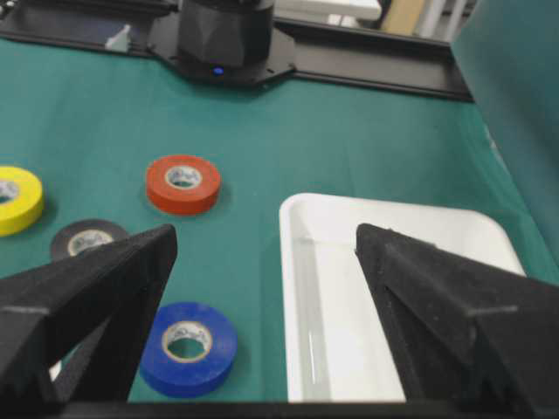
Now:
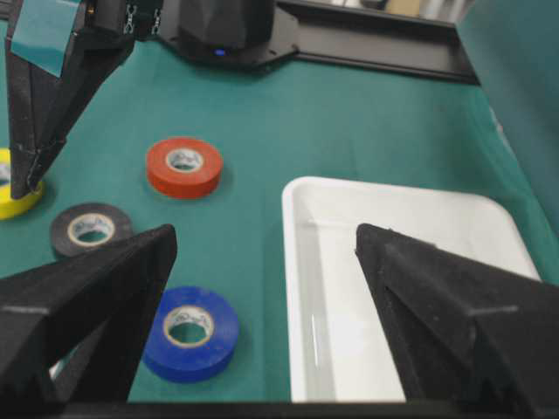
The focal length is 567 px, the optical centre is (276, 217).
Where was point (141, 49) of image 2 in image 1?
[141, 68]
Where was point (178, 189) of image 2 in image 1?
[177, 206]
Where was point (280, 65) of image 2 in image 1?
[278, 83]
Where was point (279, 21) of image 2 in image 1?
[277, 41]
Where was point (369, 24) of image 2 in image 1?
[364, 44]
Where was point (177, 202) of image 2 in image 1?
[176, 218]
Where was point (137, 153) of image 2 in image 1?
[137, 170]
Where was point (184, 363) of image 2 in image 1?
[183, 377]
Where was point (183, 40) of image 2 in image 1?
[183, 59]
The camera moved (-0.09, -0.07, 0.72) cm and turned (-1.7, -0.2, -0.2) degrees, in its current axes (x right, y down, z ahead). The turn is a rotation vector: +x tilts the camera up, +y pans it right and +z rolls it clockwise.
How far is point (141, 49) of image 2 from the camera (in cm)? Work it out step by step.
Match in image 1: (141, 68)
Lens distortion: small
Without the rotation = (141, 68) rotated by (1.7, 0.2, 0.2) degrees = (143, 50)
Disparity in x = 143 - 141 = 2 px, too small to triangulate
Depth by eye ≈ 70.6 cm
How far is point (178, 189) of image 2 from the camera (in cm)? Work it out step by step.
Match in image 1: (177, 206)
Lens distortion: small
Without the rotation = (177, 206) rotated by (1.7, 0.2, 0.2) degrees = (179, 189)
Disparity in x = 179 - 178 = 1 px, too small to triangulate
Depth by eye ≈ 51.7 cm
